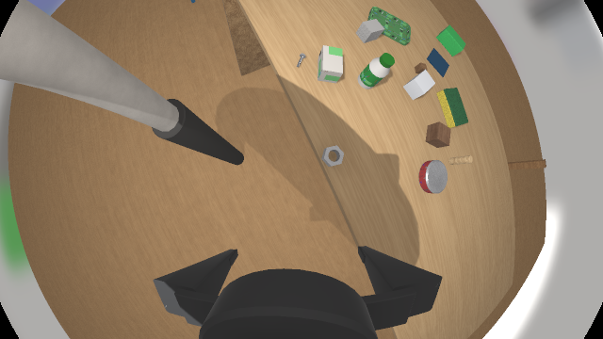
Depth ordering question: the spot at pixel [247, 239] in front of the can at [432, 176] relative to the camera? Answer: Nope
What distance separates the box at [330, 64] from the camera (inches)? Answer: 15.1 in
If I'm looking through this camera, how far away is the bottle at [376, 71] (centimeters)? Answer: 36.8 cm
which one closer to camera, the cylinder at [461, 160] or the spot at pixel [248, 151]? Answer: The cylinder at [461, 160]
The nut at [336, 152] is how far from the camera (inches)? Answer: 16.5 in
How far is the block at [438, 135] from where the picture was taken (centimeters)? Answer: 42.2 cm
